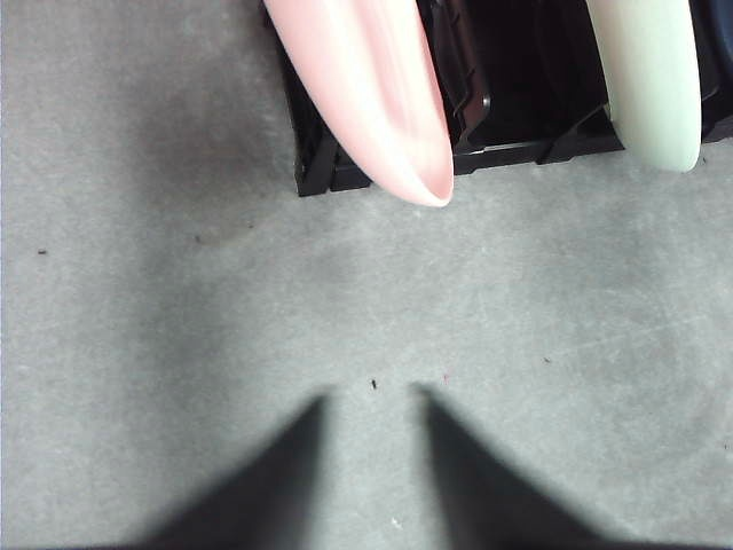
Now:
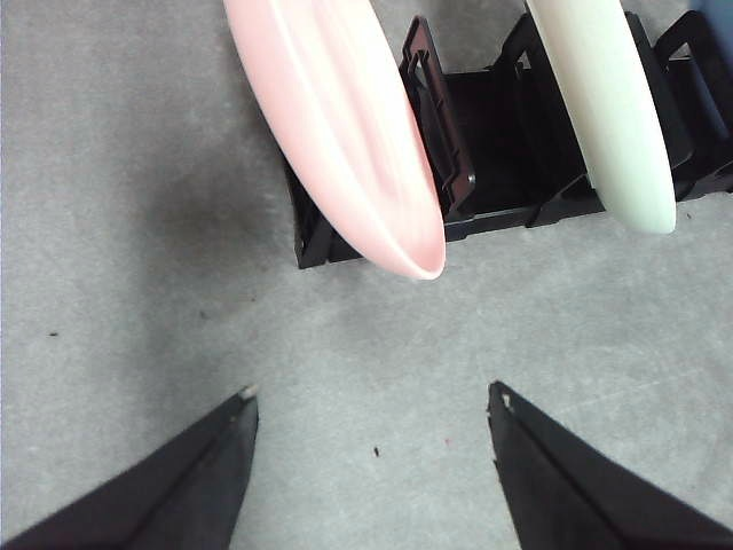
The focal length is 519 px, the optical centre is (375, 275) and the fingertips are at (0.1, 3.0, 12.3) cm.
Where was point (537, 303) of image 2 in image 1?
[544, 242]
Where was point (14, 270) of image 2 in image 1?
[0, 184]
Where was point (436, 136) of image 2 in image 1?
[449, 57]
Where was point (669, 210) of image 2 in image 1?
[693, 146]
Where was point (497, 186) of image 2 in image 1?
[509, 116]
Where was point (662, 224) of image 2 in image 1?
[684, 161]
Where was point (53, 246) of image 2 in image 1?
[40, 161]
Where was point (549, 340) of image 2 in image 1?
[553, 281]
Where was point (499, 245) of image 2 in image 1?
[508, 181]
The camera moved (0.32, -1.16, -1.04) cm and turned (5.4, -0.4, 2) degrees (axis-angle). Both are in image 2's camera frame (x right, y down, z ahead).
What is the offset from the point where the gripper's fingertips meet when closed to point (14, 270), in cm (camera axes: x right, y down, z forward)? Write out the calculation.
In image 1: (0, 184)
Lens distortion: small
Corrected for the turn = (0, 184) rotated by (-5.4, 0.4, -2) degrees = (7, 247)
Shift in y = 247 − 270 = -23 px
Pixels from centre = 247 − 275 = -28 px
Depth = (focal length × move down − pixels from centre × move ahead) ÷ shift = (519 × (-1.16) − (-28) × (-1.04)) ÷ (-23) = (-602.04 − 29.12) ÷ (-23) = -631.16 ÷ (-23) = 27.4 cm
Right of the camera ≈ -18.9 cm
Down from the camera ≈ -0.2 cm
Offset = (right, down, depth) − fingertips = (-18.9, -0.2, 27.4) − (0.1, 3.0, 12.3) = (-19.0, -3.2, 15.1) cm
If I closed now, would that point be between the fingertips? no
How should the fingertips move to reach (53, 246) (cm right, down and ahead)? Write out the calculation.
In image 1: (40, 161)
Lens distortion: small
Corrected for the turn = (40, 161) rotated by (-5.4, 0.4, -2) degrees = (47, 223)
Shift in y = 223 − 246 = -23 px
Pixels from centre = 223 − 275 = -52 px
Depth = (focal length × move down − pixels from centre × move ahead) ÷ shift = (519 × (-1.16) − (-52) × (-1.04)) ÷ (-23) = (-602.04 − 54.08) ÷ (-23) = -656.12 ÷ (-23) = 28.5 cm
Right of the camera ≈ -17.5 cm
Down from the camera ≈ -1.6 cm
Offset = (right, down, depth) − fingertips = (-17.5, -1.6, 28.5) − (0.1, 3.0, 12.3) = (-17.6, -4.6, 16.2) cm
If I closed now, would that point be between the fingertips? no
